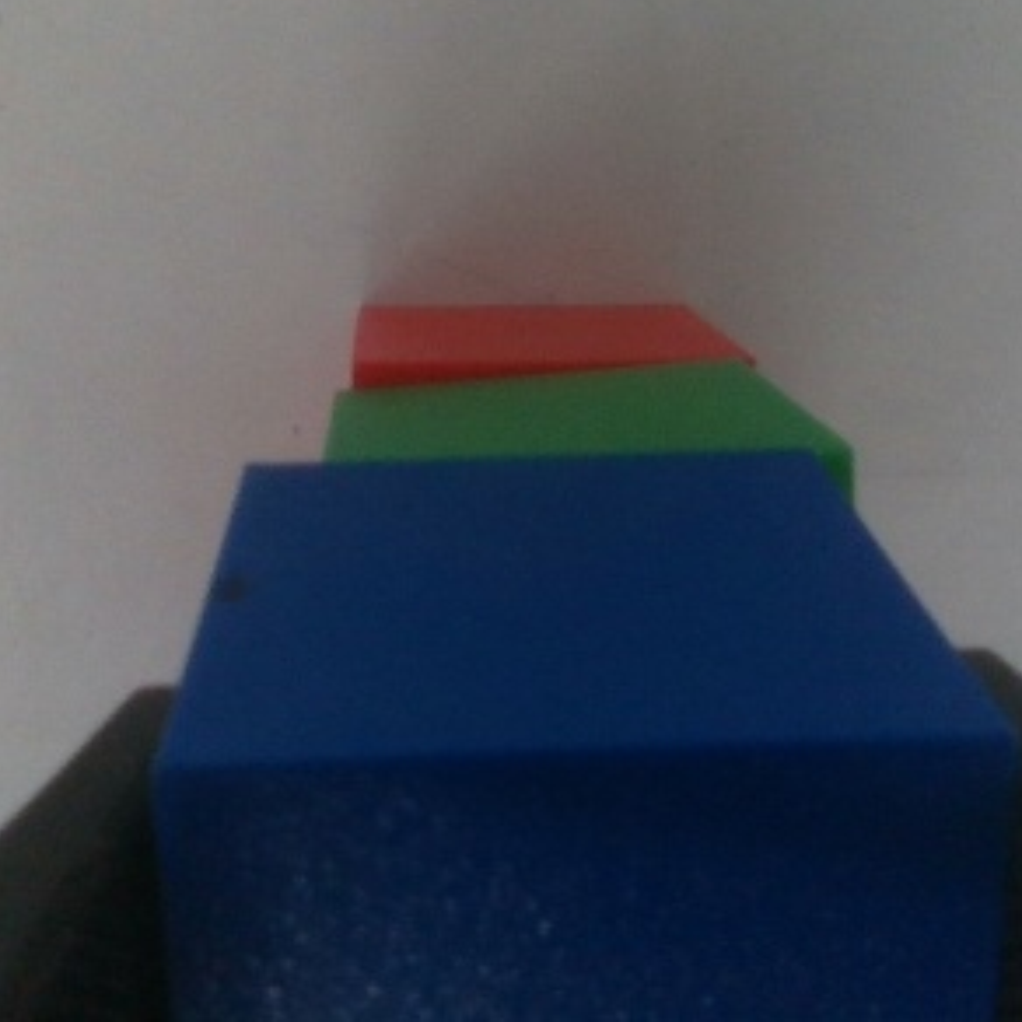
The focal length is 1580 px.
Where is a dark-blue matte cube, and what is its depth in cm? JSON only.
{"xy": [582, 775], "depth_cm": 10.5}
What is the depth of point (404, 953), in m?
0.100
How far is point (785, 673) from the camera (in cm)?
11.9
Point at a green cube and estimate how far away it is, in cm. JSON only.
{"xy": [708, 407], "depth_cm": 21.2}
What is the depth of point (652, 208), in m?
0.235
